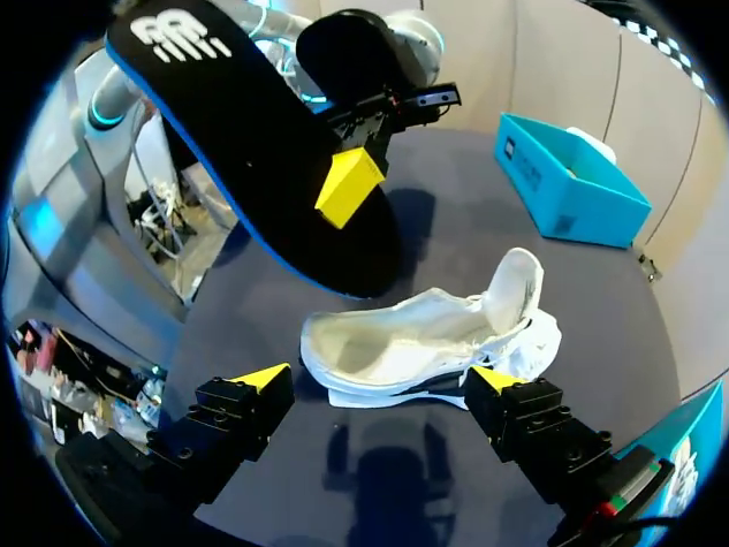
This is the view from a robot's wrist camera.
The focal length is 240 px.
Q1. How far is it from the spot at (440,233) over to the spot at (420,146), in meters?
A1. 0.39

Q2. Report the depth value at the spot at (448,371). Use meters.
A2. 0.17

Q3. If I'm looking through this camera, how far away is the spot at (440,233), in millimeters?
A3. 396

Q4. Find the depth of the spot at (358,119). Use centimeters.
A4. 14

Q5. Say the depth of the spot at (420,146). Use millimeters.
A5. 634

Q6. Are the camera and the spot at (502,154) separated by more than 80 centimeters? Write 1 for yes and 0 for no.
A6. 0

